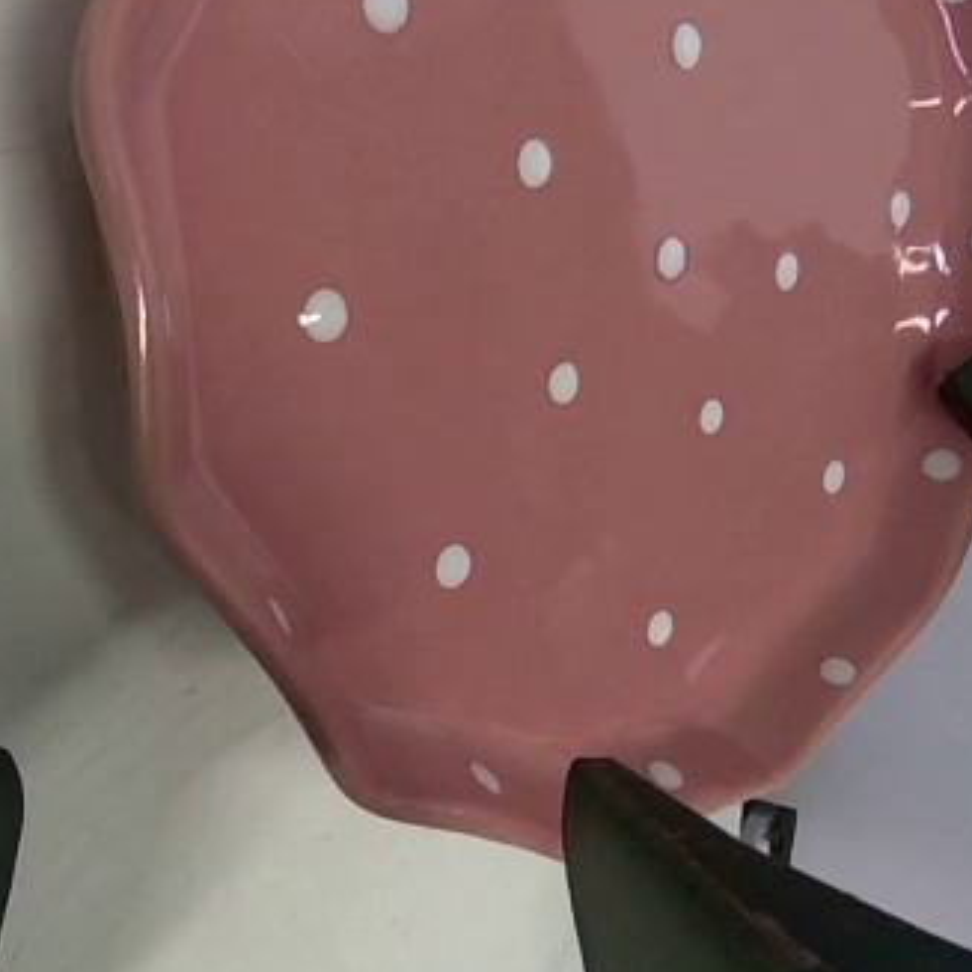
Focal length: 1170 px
1. The pink dotted plate located at x=560, y=248 — depth? No need to be exact.
Approximately 17 centimetres.
2. In image terms, is the pink dotted plate located at x=560, y=248 left of the end effector? Write 1 for yes and 0 for no.
0
